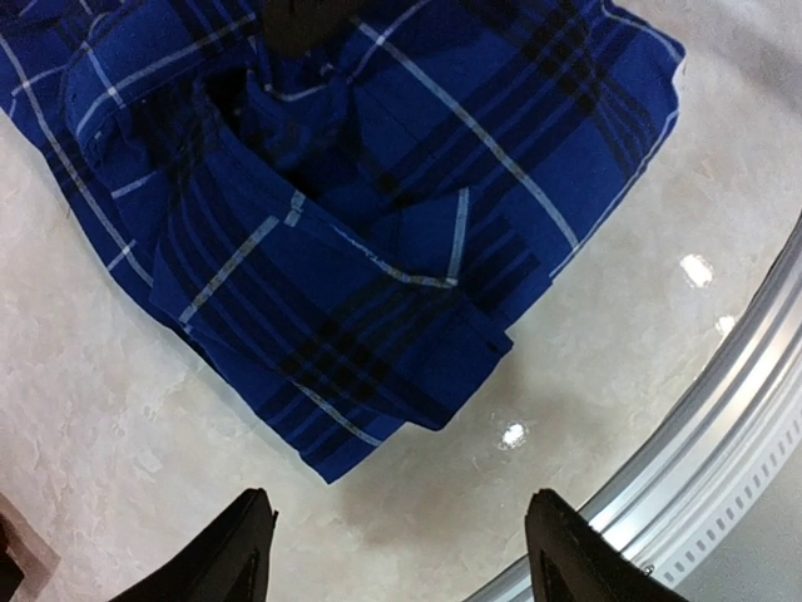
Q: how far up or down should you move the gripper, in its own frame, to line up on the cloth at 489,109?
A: 88 millimetres up
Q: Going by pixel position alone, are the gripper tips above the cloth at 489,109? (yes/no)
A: no
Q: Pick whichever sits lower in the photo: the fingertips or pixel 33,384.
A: the fingertips
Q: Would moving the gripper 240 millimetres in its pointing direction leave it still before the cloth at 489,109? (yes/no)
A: no
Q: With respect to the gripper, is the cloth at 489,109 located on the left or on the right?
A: right
